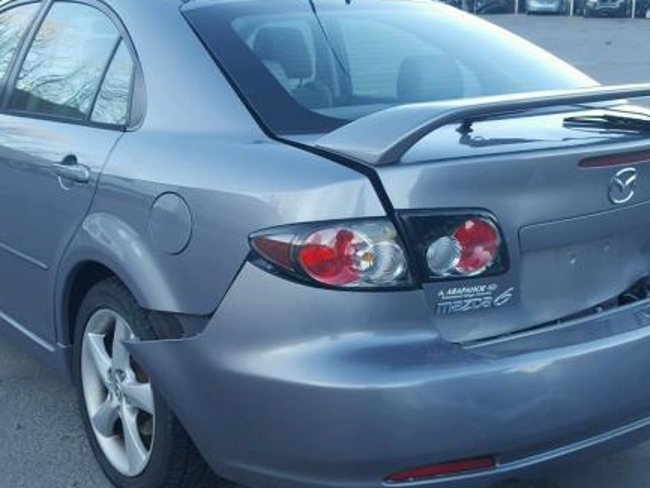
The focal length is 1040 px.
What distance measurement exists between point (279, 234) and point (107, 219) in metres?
0.79

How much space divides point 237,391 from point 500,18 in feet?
133

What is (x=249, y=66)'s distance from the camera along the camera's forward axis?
319 centimetres

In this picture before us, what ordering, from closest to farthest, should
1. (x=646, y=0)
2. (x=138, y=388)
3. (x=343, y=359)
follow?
(x=343, y=359) → (x=138, y=388) → (x=646, y=0)

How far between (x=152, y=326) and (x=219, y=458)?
1.41 ft

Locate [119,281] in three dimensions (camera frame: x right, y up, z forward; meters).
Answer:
(-0.64, -0.12, 3.21)

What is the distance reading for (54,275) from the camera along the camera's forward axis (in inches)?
140

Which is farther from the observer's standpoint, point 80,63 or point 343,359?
point 80,63

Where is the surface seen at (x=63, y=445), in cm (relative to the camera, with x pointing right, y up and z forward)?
(-97, -74, 382)

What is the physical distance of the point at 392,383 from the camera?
2.53 meters

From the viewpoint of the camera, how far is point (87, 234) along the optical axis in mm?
3278

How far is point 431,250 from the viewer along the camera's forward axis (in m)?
2.60

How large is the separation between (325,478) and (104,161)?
126cm

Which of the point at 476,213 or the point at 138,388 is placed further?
the point at 138,388

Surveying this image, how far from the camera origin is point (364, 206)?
2.57 metres

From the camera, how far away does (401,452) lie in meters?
2.57

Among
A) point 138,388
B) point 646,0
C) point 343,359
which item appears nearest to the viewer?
point 343,359

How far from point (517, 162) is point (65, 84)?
1823 mm

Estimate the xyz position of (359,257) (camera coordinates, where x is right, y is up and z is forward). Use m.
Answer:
(0.08, -0.03, 2.58)

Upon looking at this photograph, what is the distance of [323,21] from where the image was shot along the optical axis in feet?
11.9

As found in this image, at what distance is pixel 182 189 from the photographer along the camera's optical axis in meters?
2.92

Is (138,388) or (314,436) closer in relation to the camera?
(314,436)

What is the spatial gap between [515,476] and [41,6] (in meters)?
2.67
